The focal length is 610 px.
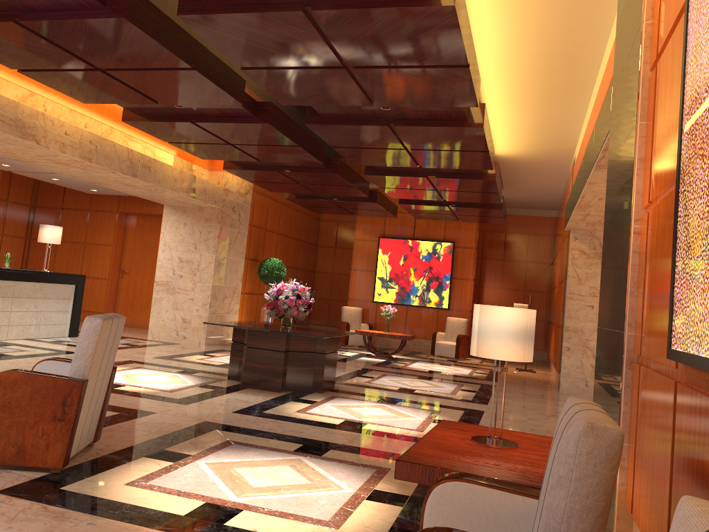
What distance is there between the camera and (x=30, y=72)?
258 inches

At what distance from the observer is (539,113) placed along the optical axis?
9020 millimetres

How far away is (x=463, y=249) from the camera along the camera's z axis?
51.1 feet

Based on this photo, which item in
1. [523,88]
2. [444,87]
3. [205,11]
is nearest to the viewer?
[205,11]

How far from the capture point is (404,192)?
11.6m

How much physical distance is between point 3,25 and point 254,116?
302cm

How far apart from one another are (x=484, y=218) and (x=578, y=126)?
467 cm

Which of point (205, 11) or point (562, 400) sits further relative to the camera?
point (562, 400)

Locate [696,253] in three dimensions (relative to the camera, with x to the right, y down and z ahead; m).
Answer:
(1.13, 0.04, 2.02)

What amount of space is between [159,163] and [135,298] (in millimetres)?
5432

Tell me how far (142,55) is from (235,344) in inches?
154

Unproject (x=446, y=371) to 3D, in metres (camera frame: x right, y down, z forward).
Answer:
(1.74, 2.47, 11.62)

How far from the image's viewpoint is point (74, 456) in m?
4.12

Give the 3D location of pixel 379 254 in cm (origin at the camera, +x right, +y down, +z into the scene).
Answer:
(64, 34, 1609)

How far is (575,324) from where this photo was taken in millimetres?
10258

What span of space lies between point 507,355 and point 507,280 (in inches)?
574

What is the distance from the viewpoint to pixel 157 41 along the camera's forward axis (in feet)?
17.6

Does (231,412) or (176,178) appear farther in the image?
(176,178)

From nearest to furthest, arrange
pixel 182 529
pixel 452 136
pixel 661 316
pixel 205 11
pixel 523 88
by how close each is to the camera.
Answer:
pixel 661 316
pixel 182 529
pixel 205 11
pixel 452 136
pixel 523 88

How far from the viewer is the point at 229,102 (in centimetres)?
696

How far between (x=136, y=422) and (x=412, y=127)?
4319 mm

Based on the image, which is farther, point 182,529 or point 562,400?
point 562,400

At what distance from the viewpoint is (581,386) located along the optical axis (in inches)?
399
